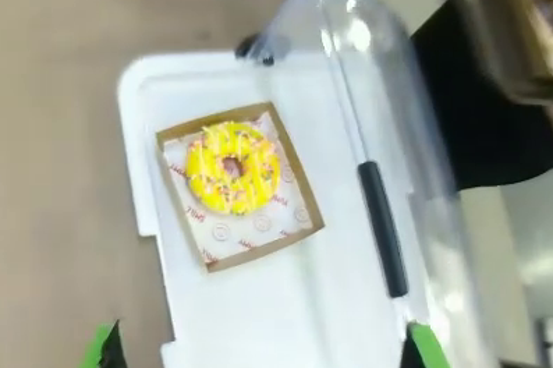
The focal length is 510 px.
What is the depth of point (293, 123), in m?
0.539
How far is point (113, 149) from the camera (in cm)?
48.6
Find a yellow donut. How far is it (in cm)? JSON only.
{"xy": [231, 163], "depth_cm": 49.1}
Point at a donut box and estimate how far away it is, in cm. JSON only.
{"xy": [226, 240], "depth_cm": 48.6}
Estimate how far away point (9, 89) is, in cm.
46.8
